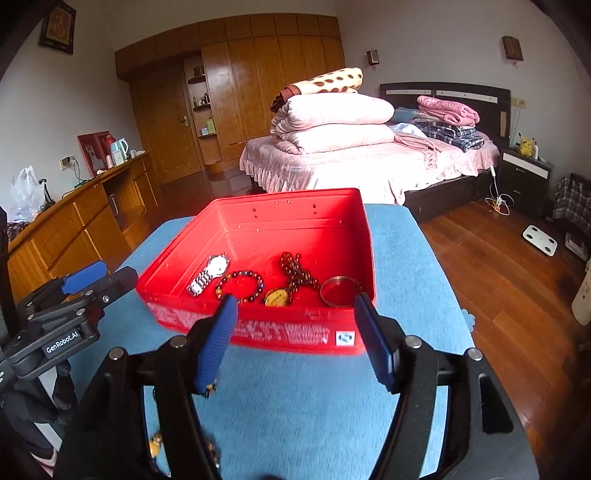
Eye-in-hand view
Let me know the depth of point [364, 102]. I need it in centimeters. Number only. 103.9
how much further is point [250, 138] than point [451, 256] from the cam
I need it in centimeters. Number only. 212.2
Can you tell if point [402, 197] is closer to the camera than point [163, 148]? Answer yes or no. Yes.
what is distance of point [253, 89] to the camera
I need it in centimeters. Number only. 274.0
